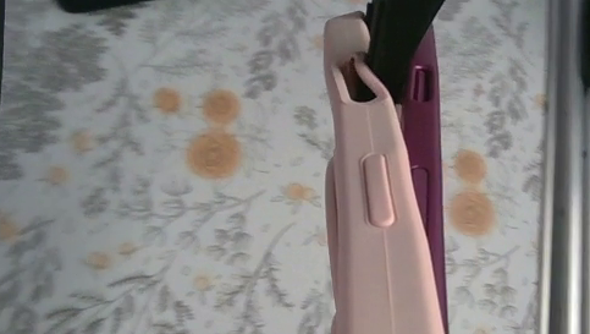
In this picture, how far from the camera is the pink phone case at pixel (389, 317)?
0.060 m

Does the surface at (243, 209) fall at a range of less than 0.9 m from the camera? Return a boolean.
true

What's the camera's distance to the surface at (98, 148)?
0.403 m

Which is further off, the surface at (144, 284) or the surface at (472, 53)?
the surface at (472, 53)

